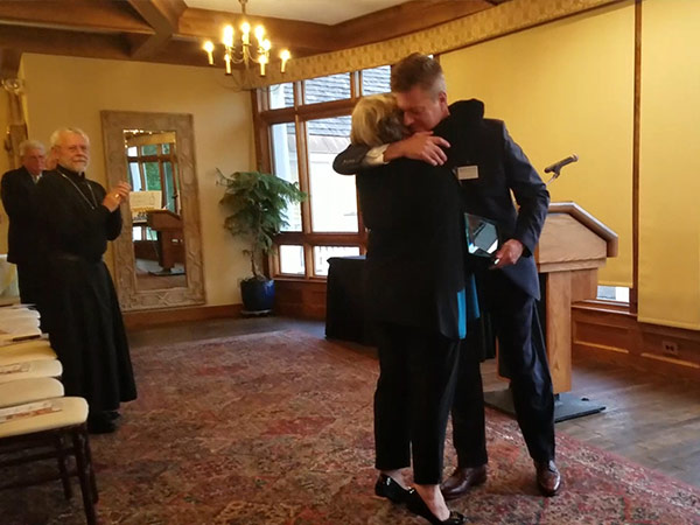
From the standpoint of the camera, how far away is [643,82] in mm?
3854

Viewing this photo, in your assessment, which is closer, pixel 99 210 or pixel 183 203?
pixel 99 210

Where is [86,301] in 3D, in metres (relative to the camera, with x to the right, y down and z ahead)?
(-1.34, 0.20, 3.05)

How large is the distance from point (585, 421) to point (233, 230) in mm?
4546

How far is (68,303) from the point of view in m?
3.00

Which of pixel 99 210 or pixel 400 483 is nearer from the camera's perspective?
pixel 400 483

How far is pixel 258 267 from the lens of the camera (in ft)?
22.9

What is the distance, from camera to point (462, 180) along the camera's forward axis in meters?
1.97

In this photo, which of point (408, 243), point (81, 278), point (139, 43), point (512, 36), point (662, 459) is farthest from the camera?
point (139, 43)

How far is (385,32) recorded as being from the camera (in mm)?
5625

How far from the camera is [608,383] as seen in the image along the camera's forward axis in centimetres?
370

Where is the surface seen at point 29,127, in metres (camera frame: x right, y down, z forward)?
(-3.16, -1.33, 5.88)

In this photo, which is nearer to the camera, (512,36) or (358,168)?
(358,168)

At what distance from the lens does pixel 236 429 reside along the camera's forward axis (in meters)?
3.07

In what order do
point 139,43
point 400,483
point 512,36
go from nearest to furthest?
point 400,483
point 512,36
point 139,43

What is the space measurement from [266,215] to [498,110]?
2745 millimetres

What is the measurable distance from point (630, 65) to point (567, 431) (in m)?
2.48

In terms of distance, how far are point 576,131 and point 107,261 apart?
4.75m

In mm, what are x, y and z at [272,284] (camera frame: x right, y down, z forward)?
(-864, 240, 6641)

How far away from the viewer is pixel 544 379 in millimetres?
2230

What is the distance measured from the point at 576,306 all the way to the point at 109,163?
4739mm

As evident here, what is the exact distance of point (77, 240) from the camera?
300 centimetres

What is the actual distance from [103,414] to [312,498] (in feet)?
4.69
